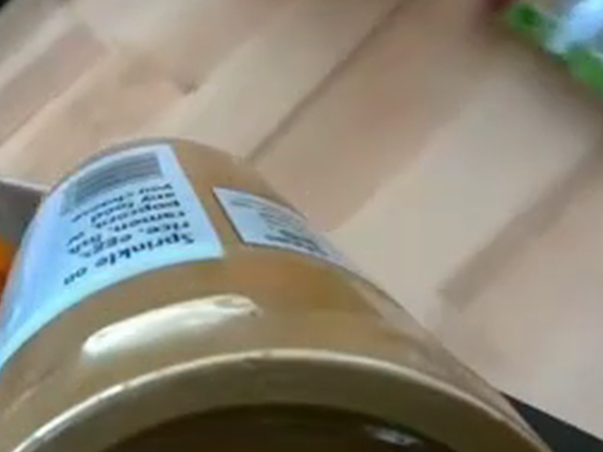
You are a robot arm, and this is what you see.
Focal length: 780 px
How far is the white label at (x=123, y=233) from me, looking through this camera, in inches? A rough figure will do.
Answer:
4 in
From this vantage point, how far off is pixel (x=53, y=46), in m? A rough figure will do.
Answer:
0.35 m
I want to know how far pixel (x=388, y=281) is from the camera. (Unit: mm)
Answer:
326 mm
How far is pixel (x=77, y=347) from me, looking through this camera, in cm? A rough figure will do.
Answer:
7 cm
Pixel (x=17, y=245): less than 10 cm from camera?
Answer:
no
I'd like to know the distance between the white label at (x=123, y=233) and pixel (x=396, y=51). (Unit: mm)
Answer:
277 mm
